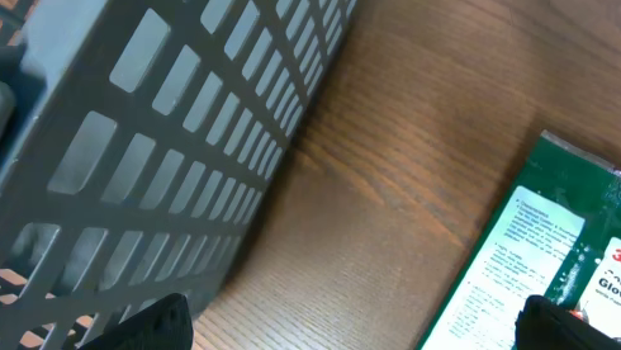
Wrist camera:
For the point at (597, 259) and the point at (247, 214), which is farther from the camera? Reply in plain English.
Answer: It's the point at (247, 214).
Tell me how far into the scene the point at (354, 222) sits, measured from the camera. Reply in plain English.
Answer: Its depth is about 0.344 meters.
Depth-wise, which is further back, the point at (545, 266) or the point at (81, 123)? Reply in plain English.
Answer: Looks like the point at (545, 266).
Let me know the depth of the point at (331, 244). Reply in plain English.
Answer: Estimated at 0.345 meters.
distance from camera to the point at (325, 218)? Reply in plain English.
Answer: The camera is 0.351 meters from the point at (325, 218).
